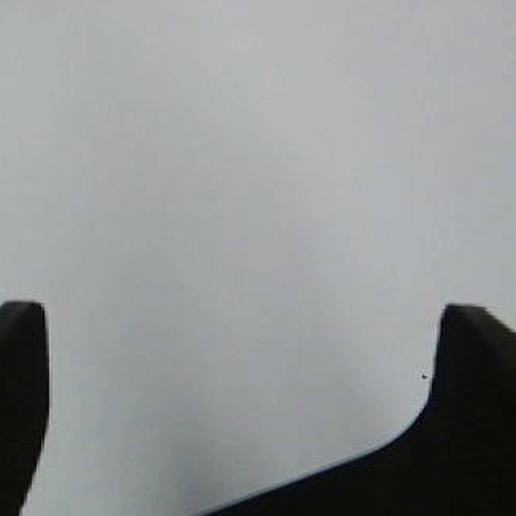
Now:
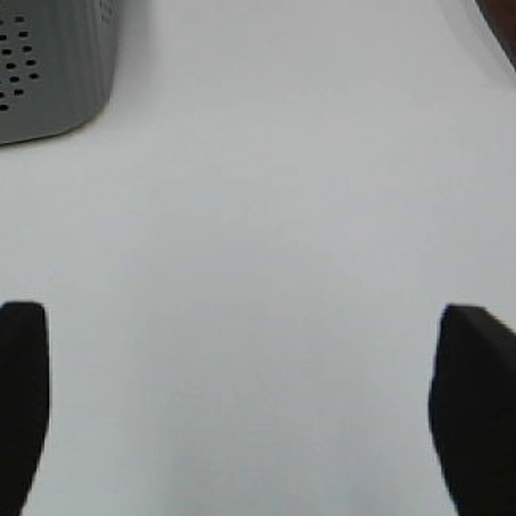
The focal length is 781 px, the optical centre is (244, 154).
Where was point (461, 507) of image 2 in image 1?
on the gripper
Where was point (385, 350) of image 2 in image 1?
[297, 213]
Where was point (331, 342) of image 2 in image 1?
[241, 213]
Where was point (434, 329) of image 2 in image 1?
[345, 183]
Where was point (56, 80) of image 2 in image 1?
out of view
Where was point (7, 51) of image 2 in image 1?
out of view
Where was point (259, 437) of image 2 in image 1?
[178, 324]
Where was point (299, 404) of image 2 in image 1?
[215, 283]
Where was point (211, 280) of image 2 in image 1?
[106, 166]
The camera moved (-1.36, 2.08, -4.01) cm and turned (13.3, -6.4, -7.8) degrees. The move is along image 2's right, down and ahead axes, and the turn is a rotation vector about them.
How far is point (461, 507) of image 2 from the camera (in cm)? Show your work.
Same point in image 1: it moves with the camera, so can't triangulate
Depth ≈ 11.0 cm
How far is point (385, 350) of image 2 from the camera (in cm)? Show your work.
Same point in image 1: (297, 213)
Lens distortion: small
Corrected for the turn = (297, 213) rotated by (-13.3, 6.4, 7.8) degrees = (369, 417)
Parallax in y = 417 − 350 = 67 px
Pixels from centre = 417 − 154 = 263 px
Depth = (focal length × move down − pixels from centre × move ahead) / parallax = (781 × 2.08 − 263 × (-4.01)) / 67 = (1624.48 − (-1054.63)) / 67 = 2679.11 / 67 = 40.0 cm
